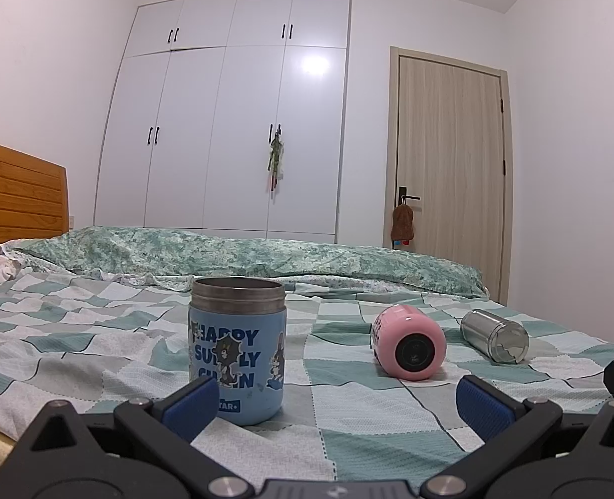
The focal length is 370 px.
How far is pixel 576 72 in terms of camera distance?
161.9cm

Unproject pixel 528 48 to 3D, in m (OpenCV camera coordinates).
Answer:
(1.596, -1.569, 2.131)

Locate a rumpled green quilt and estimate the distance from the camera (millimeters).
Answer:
(251, 258), 1222 millimeters

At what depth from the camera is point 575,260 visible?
67.57 inches

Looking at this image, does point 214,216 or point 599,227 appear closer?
point 599,227

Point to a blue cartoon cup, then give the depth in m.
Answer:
(237,350), 0.267 m

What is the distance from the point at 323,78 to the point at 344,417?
8.309ft

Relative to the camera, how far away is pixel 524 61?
7.265ft

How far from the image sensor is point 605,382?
0.276m

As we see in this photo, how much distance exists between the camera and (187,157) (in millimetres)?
2433

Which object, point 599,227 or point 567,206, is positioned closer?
point 599,227

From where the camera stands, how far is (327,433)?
251 mm

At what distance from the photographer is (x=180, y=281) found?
1.091 m

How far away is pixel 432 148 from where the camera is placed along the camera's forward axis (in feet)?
7.936

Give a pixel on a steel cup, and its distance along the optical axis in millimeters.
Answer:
(494, 335), 459 millimeters

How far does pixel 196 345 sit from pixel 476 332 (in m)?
0.433

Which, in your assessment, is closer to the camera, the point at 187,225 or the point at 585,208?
the point at 585,208

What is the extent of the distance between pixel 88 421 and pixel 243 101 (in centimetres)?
262.0

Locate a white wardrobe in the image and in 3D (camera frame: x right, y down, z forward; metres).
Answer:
(236, 118), at (-0.494, -0.904, 2.433)

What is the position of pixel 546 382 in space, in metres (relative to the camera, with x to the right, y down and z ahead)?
(0.277, 0.150, 0.347)

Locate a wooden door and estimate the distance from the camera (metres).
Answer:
(451,173), 2.414 metres

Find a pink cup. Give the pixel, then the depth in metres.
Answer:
[409,343], 0.399 metres

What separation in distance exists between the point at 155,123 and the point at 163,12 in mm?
1053
